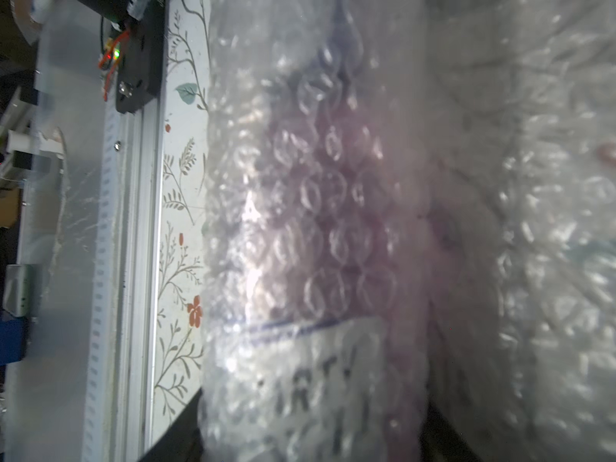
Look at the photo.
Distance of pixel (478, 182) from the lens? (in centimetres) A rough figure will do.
8 centimetres.

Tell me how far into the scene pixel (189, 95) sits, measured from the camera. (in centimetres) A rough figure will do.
19 centimetres.

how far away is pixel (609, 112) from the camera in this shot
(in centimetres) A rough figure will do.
7 centimetres.

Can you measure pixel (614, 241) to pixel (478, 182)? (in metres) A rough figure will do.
0.03 metres.

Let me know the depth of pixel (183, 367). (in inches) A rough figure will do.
7 inches.

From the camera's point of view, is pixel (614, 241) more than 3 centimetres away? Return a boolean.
True

